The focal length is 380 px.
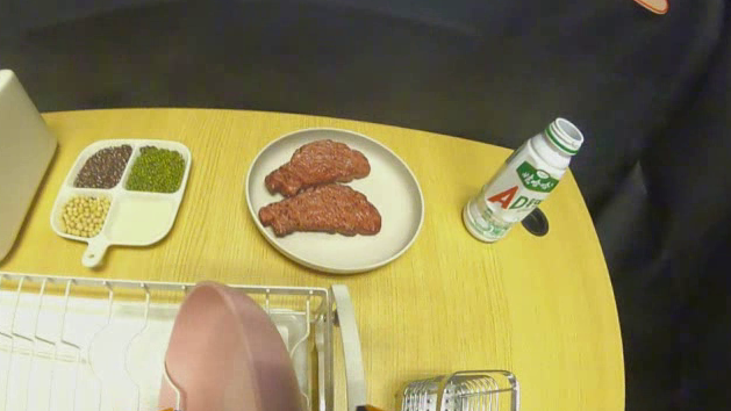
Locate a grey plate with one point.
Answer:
(400, 203)

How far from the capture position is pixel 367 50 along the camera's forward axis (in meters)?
0.459

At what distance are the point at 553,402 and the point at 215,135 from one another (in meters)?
0.572

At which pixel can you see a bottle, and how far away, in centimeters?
(520, 181), 37.6 centimeters

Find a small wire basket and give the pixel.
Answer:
[463, 409]

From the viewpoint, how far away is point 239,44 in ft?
1.411

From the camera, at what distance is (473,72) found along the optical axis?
0.494 meters

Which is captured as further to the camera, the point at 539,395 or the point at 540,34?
the point at 540,34

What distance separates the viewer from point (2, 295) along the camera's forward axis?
9.86 inches

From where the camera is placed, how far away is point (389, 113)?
0.558 metres

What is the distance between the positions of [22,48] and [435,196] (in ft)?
2.053

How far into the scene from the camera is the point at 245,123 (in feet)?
1.650

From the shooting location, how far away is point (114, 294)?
297 mm

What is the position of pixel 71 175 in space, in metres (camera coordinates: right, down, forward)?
(-0.352, -0.059, 0.367)

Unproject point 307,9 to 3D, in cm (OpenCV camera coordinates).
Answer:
(-5.1, -27.3, 39.9)

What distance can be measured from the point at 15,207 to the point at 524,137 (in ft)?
2.454

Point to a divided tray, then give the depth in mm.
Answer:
(122, 192), 367 mm

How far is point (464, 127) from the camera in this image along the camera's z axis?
0.588 metres

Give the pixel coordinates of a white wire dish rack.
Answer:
(29, 376)

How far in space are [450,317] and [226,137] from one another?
14.82 inches

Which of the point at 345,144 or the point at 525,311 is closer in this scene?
the point at 525,311

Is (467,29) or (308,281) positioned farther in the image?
(467,29)
